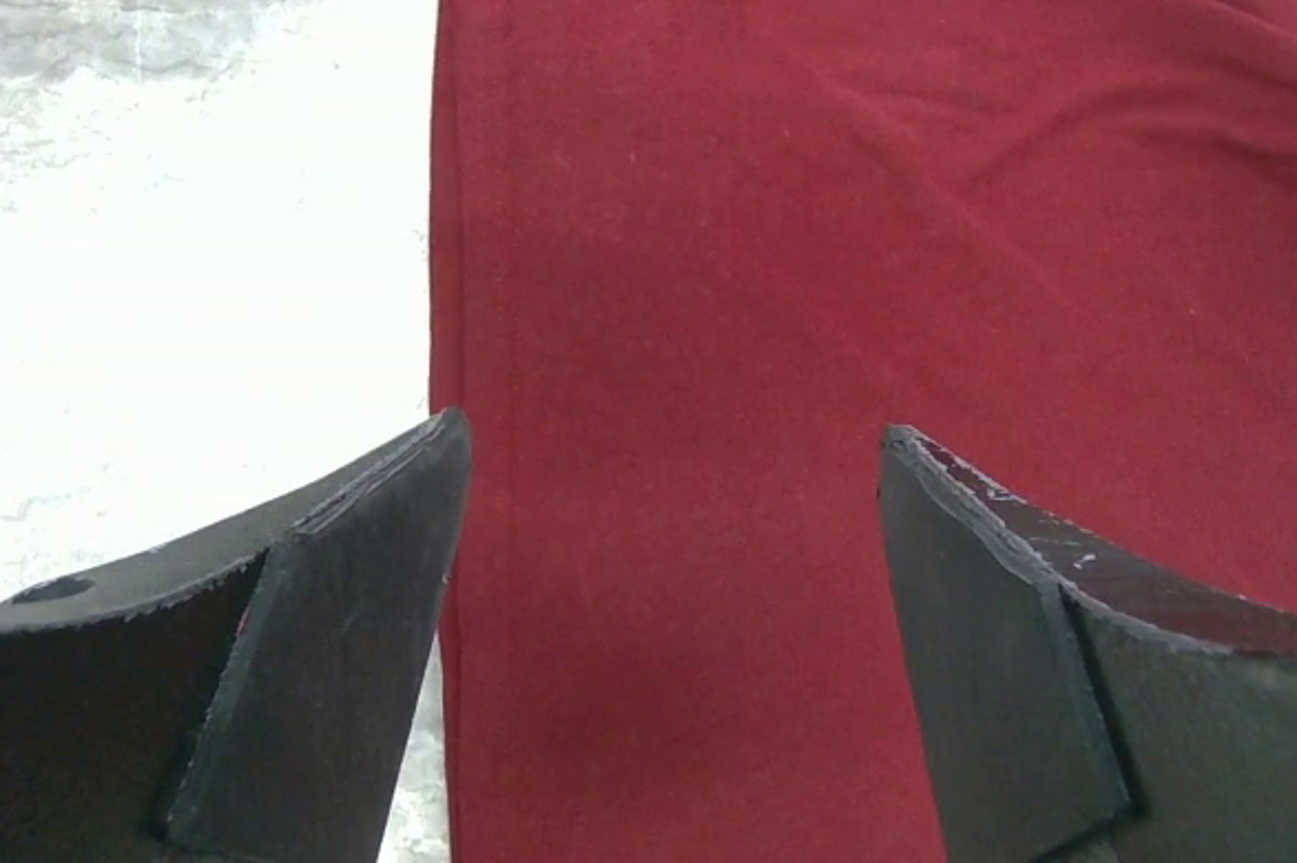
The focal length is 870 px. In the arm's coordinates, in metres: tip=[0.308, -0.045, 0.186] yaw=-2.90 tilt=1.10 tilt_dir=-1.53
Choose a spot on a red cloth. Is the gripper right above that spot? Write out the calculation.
Red cloth: at (828, 144)
Where the gripper would land: (518, 468)
Gap right in the image ≈ 0.122 m
Gap up in the image ≈ 0.138 m
Image right, in the arm's axes = (cos(yaw), sin(yaw)) = (cos(-2.90), sin(-2.90)) = (-0.971, -0.239)
Image up, in the arm's axes = (-sin(yaw), cos(yaw)) = (0.239, -0.971)
Move = gap right × image right + gap up × image up = 0.122 × (-0.971, -0.239) + 0.138 × (0.239, -0.971) = (-0.085, -0.163) m
Goal = tip + move = (0.308, -0.045) + (-0.085, -0.163) = (0.223, -0.208) m
Length of the move = √((-0.085)² + (-0.163)²) = 0.184 m
Lined up (within 0.02 m)? 0.184 ≥ 0.02, so no
